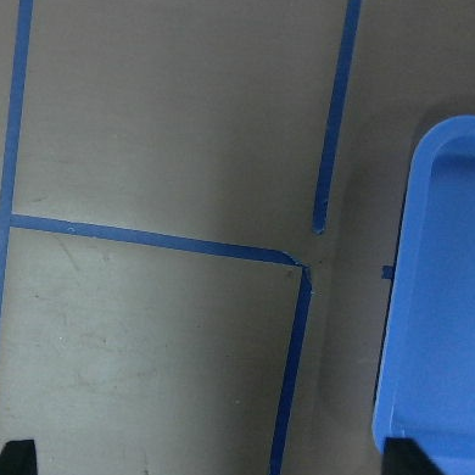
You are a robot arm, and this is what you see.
What side-to-side motion aligns the claw with the shallow glossy blue plastic tray at x=464, y=386 in centimeters? Count right as positive. -> +22.2
Given the gripper's current pointing direction, how far ahead of the fingertips is the shallow glossy blue plastic tray at x=464, y=386 in centimeters? -> 27.9
